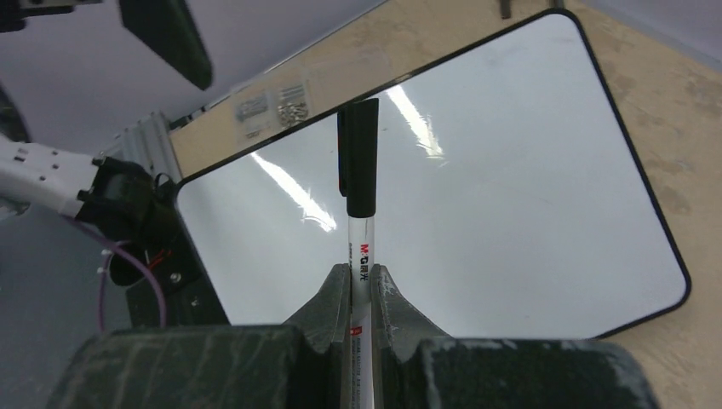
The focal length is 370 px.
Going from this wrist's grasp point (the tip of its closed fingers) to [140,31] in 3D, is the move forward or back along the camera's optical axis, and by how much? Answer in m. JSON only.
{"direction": "forward", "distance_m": 0.033}

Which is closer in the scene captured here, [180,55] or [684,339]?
[180,55]

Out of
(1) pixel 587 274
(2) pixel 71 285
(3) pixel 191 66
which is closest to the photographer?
(3) pixel 191 66

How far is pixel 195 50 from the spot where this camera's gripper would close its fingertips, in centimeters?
12.8

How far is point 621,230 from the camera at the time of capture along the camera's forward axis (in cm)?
33.5

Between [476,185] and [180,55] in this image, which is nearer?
[180,55]

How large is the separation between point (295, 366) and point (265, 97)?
68.4 cm

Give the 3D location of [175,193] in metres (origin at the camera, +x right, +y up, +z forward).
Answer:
(-0.187, 0.015, 0.358)

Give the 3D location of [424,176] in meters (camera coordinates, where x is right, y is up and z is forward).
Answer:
(0.052, 0.030, 0.343)

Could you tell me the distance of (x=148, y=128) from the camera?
0.707 meters

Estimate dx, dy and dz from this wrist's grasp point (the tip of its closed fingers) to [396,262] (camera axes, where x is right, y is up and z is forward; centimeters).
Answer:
(2.9, -2.4, 20.0)

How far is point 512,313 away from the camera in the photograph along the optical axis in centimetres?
34.5

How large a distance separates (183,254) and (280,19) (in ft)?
1.547

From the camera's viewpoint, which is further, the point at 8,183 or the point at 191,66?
the point at 8,183

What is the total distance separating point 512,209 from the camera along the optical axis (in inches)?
13.39

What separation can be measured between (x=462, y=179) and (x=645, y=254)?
0.593 feet

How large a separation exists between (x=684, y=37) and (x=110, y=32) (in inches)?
33.81

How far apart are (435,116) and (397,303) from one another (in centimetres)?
26.9

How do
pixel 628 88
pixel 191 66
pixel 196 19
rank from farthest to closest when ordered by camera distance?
pixel 196 19
pixel 628 88
pixel 191 66

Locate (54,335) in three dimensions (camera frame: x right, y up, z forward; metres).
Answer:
(-0.454, -0.181, 0.528)

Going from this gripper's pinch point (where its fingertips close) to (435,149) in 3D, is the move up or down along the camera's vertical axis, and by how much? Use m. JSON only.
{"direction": "up", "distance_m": 0.082}

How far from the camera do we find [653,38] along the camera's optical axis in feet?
1.712

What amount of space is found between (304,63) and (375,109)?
622 mm

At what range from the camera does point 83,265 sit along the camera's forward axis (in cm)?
57.6

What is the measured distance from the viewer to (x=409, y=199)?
1.132 feet

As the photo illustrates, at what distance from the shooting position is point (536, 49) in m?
0.332

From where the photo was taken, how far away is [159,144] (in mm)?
680
